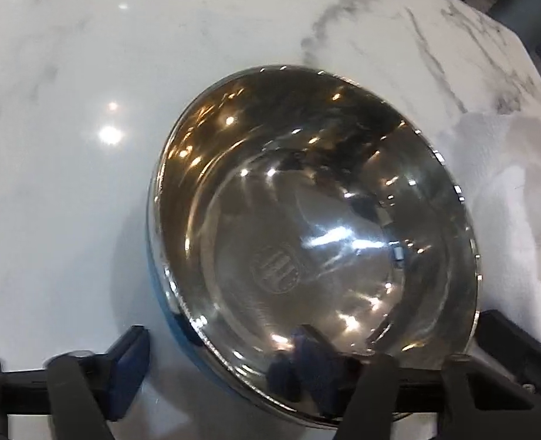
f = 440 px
**Estimate the distance from the camera to pixel (137,204). Use inches.**
7.3in

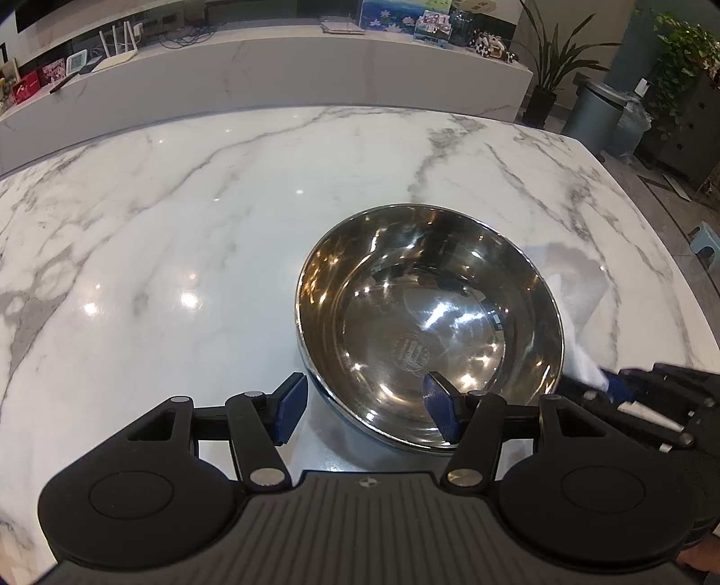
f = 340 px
**Estimate the distance from the camera to pixel (89,375). Use inches.**
6.4in

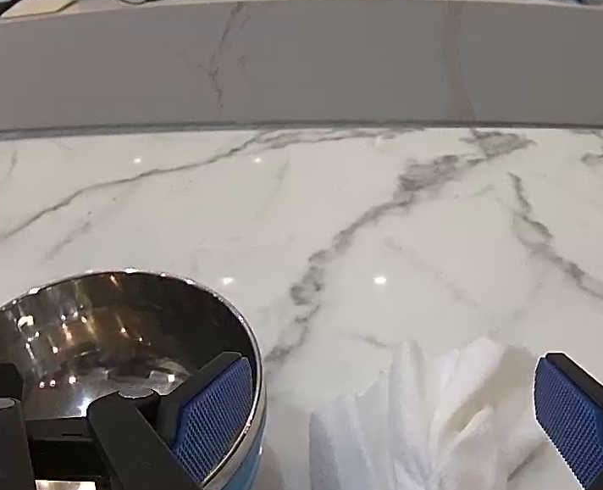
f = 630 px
**Estimate the distance from the camera to pixel (573,69). Use inches.**
52.0in

